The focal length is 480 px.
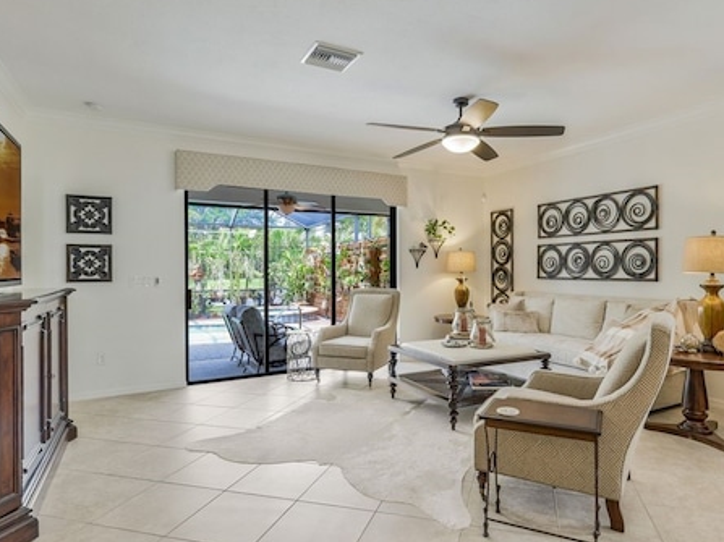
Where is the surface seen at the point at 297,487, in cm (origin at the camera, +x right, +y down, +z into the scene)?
(-36, 124, 276)

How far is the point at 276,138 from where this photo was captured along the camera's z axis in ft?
17.6

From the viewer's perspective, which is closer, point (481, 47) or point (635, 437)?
point (635, 437)

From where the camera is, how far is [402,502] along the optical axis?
253cm

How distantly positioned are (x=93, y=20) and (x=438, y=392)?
344 cm

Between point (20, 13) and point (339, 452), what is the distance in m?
3.24

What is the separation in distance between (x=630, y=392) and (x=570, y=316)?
122 inches

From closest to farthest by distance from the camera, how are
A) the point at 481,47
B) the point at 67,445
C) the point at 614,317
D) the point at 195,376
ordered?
1. the point at 481,47
2. the point at 67,445
3. the point at 614,317
4. the point at 195,376

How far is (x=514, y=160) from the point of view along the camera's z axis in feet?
20.1

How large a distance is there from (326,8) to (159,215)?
3219 millimetres

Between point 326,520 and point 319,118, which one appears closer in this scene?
point 326,520

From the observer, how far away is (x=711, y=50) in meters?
2.96

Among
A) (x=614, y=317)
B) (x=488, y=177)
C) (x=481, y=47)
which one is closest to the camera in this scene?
(x=481, y=47)

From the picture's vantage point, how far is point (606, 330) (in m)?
4.19

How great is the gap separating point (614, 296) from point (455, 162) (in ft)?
8.66

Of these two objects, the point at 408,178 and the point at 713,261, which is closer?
the point at 713,261

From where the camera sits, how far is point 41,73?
12.3 ft

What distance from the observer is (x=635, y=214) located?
4.68 meters

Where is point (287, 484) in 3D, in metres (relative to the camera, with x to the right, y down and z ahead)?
(-0.42, 1.24, 2.81)

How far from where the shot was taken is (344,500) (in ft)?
8.48

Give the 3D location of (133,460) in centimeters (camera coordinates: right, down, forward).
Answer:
(-147, 124, 326)

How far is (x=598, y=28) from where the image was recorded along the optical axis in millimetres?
2726

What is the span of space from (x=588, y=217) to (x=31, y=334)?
5.09 meters
